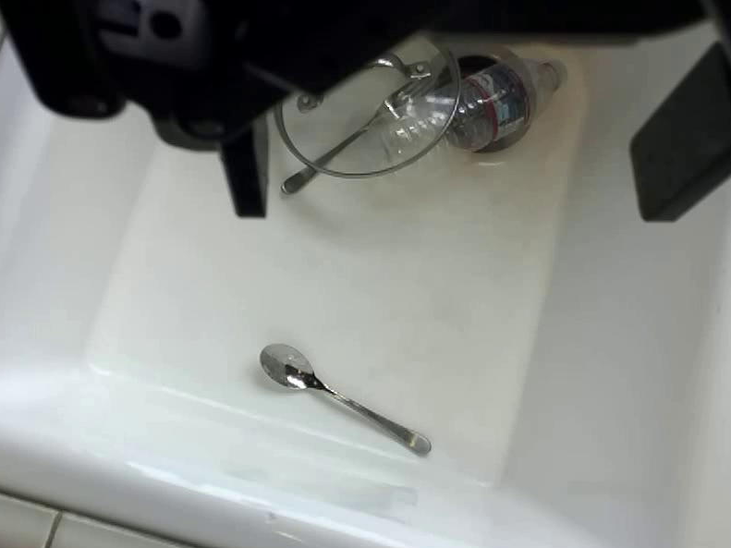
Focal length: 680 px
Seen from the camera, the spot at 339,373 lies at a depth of 33.5cm.
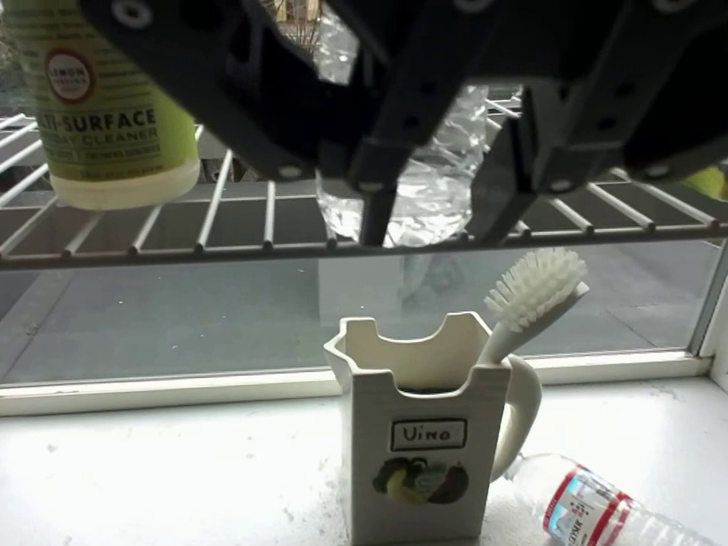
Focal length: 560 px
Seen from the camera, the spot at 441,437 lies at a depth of 47.4cm.
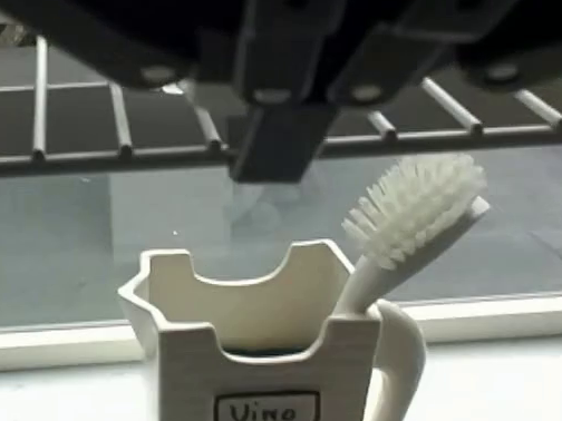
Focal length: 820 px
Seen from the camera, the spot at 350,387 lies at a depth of 50.1cm.
